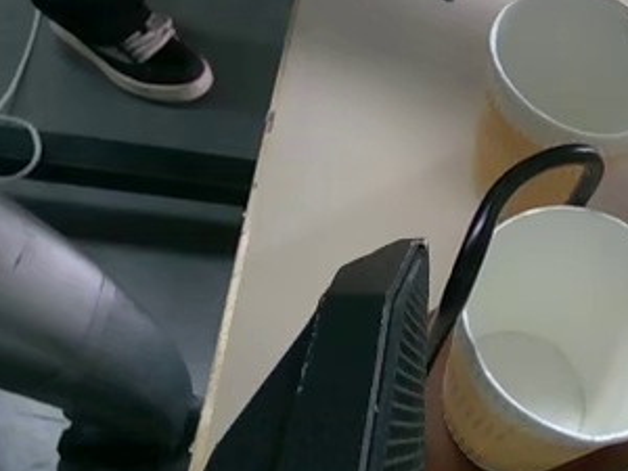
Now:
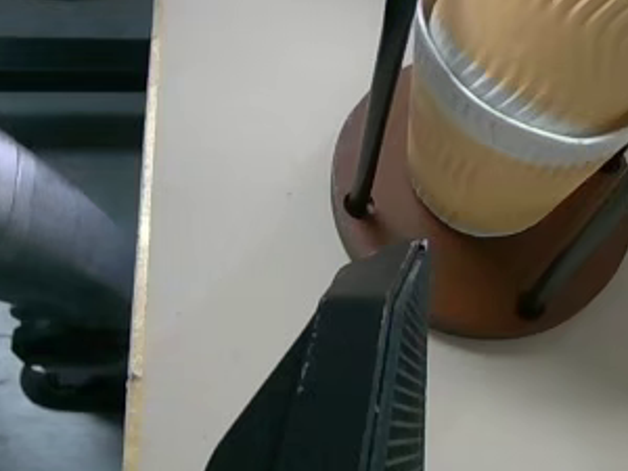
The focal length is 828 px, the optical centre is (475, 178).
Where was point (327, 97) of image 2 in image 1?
hidden
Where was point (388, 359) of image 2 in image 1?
on the gripper
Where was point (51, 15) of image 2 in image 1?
[150, 120]
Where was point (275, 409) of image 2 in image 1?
on the gripper
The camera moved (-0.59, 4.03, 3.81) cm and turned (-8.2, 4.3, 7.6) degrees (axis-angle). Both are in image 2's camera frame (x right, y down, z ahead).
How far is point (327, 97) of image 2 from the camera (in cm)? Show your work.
Match in image 1: hidden, so can't triangulate
Estimated depth ≈ 29.9 cm
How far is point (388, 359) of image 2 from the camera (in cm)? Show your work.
Match in image 1: it moves with the camera, so can't triangulate
Estimated depth ≈ 7.3 cm
